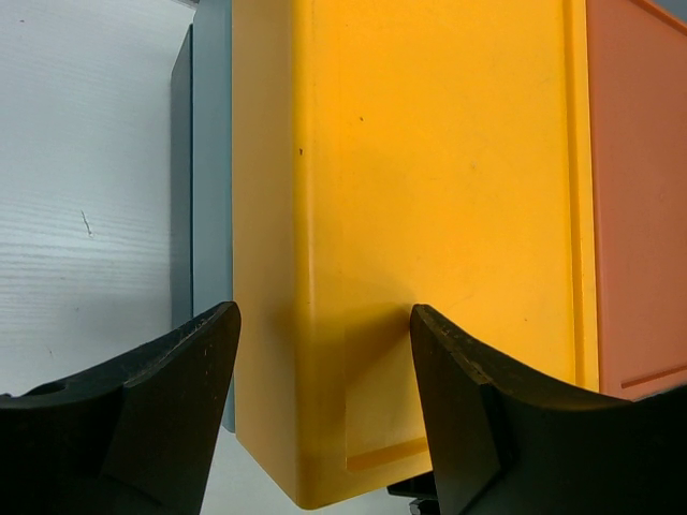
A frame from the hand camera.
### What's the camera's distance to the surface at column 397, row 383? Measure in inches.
The camera sees the surface at column 397, row 383 at a depth of 5.5 in.

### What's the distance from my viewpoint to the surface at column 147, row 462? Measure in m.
In this image, the depth of the surface at column 147, row 462 is roughly 0.082 m.

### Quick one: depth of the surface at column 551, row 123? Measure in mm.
The camera is separated from the surface at column 551, row 123 by 193 mm.

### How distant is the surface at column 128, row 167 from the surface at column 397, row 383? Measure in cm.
A straight line from the surface at column 397, row 383 to the surface at column 128, row 167 would be 27.0 cm long.

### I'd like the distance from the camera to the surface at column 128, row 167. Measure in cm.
The distance between the lens and the surface at column 128, row 167 is 31.1 cm.

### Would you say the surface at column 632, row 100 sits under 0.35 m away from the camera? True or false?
true

